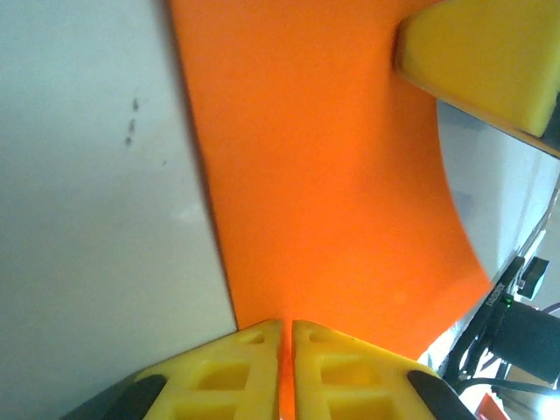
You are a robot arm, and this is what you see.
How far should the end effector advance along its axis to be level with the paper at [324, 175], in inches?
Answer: Approximately 0.7 inches.
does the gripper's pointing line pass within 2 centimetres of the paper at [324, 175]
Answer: no
